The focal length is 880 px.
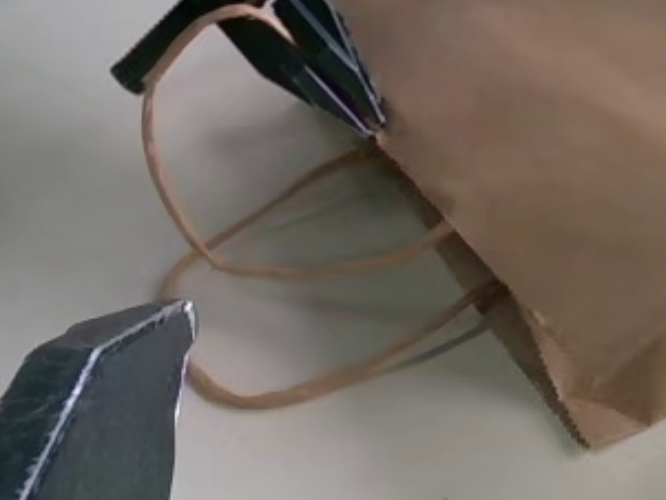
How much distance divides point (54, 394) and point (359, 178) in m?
0.25

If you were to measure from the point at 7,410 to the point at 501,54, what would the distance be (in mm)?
241

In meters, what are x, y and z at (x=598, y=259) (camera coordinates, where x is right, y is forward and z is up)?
(0.075, 0.241, -0.003)

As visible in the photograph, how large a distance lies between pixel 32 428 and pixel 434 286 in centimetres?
22.0

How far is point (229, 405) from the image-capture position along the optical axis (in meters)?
0.26

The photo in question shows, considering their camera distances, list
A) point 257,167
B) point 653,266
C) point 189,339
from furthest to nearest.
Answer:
point 257,167
point 653,266
point 189,339

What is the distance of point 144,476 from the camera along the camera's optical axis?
0.280 feet

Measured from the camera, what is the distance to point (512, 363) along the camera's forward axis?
261 millimetres

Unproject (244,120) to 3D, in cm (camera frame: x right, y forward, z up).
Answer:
(-3.4, 34.3, 5.1)

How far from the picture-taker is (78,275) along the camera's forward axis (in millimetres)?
299

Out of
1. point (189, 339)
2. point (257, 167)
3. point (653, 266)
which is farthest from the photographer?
point (257, 167)

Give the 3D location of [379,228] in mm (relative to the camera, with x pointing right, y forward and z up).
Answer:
(16, 301, 7)

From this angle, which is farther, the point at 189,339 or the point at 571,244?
the point at 571,244

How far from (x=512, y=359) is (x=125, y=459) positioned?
0.20m

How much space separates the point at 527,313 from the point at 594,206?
40 mm

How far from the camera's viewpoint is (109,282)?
0.29 metres

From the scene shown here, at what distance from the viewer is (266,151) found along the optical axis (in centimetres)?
33.0

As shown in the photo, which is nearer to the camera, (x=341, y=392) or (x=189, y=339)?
(x=189, y=339)

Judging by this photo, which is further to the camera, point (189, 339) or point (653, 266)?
point (653, 266)

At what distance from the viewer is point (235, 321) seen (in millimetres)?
281

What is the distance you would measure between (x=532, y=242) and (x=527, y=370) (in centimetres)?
3.8

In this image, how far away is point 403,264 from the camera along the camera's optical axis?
0.29 metres

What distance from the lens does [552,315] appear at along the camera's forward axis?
24.9 centimetres
